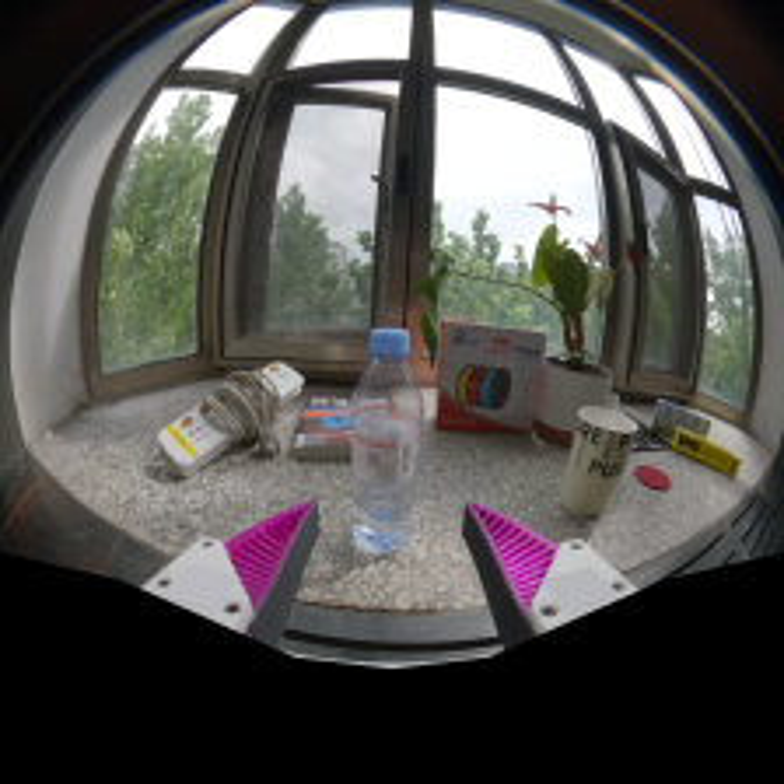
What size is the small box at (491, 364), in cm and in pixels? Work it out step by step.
Real size: about 19.9 cm
Endpoints: (486, 429), (494, 327)
Apparent size = sqrt((494 - 486)^2 + (429 - 327)^2) = 102 px
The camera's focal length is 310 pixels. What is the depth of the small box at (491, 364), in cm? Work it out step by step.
Distance = focal length * real size / apparent size = 310 * 19.9 / 102 = 60.5 cm
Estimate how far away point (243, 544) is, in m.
0.100
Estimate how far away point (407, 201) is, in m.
0.675
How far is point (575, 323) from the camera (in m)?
0.532
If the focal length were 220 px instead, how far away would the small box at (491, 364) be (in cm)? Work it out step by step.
Distance = focal length * real size / apparent size = 220 * 19.9 / 102 = 42.9 cm
